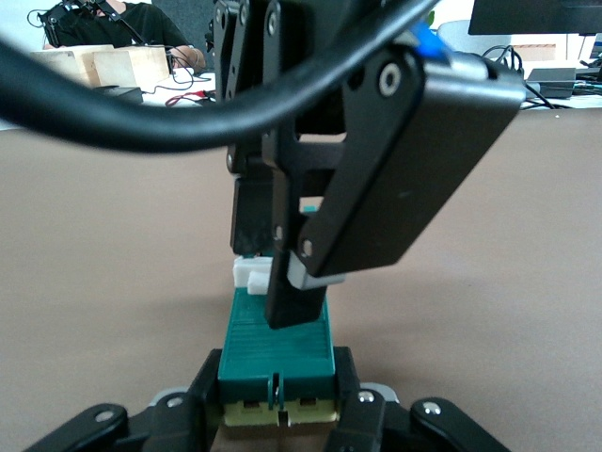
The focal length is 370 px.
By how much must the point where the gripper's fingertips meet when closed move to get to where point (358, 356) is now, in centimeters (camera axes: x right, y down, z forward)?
(3.6, -0.4, 0.4)

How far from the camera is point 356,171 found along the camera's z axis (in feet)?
0.302

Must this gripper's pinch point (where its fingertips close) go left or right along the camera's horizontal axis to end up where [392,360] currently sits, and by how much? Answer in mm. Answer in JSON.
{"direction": "right", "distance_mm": 51}

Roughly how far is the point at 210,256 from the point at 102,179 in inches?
8.17

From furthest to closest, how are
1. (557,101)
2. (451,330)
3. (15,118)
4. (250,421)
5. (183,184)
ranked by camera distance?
(557,101)
(183,184)
(451,330)
(250,421)
(15,118)

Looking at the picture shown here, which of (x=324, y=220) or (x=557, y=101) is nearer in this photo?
(x=324, y=220)

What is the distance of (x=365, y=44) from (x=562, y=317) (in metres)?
0.182

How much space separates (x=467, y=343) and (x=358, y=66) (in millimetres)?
145

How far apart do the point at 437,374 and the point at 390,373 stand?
0.067 ft

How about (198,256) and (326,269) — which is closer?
(326,269)

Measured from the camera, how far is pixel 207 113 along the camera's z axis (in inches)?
2.57

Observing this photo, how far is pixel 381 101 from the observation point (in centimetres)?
8.2

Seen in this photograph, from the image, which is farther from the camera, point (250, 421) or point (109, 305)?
point (109, 305)

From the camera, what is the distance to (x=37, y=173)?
1.299ft

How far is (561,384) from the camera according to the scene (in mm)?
152

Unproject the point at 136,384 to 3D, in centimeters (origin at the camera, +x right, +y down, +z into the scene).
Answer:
(-7.3, 6.8, 15.9)

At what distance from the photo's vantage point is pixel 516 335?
176mm

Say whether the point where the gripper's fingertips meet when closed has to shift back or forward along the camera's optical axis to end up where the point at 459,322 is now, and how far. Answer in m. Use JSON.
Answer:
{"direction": "forward", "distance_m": 0.021}

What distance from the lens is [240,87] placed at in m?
0.131

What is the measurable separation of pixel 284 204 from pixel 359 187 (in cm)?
3.3

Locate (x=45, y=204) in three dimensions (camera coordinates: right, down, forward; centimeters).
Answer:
(-23.3, -2.3, 32.6)

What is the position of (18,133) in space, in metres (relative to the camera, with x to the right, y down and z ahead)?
(-0.443, -0.150, 0.561)

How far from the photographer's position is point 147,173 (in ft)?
1.262

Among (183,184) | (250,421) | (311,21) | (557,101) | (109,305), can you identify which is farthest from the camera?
(557,101)

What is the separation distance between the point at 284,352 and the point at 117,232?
203 millimetres

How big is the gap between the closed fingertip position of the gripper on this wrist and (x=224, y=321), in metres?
0.044

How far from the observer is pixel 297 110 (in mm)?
75
